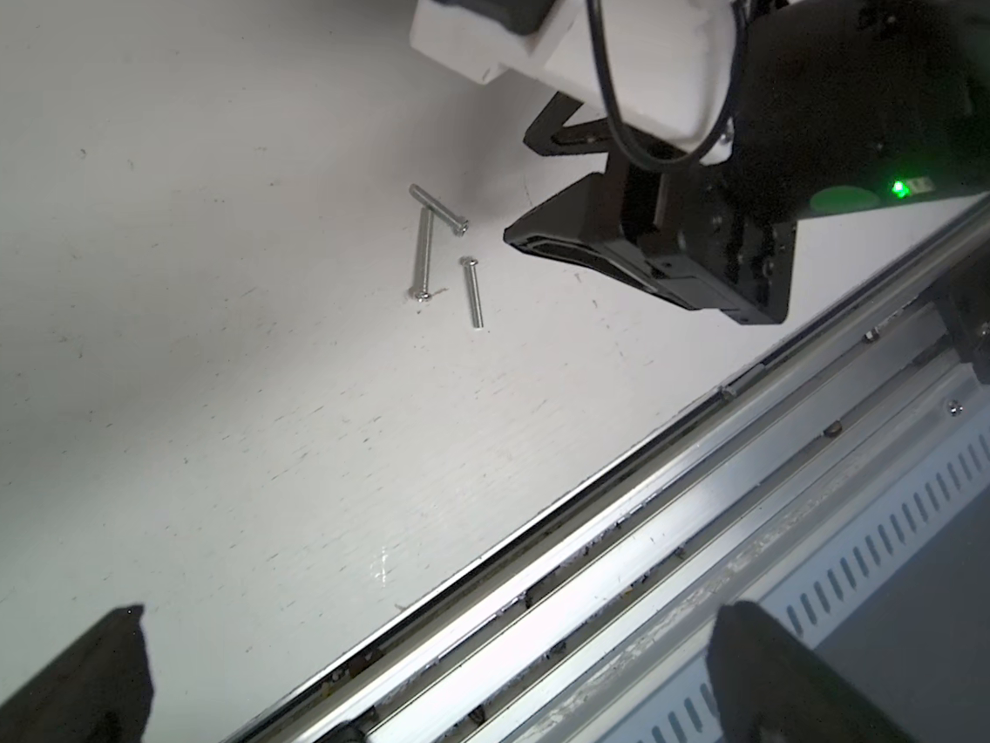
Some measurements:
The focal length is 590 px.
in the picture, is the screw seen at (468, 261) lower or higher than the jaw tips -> The screw seen at (468, 261) is higher in the picture.
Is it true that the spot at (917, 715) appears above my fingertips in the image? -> No.
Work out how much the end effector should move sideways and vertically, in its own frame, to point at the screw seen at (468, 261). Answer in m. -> You'd move 0.015 meters right and 0.030 meters down.
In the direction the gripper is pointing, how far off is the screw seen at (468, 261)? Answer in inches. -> About 8.3 inches along the axis.
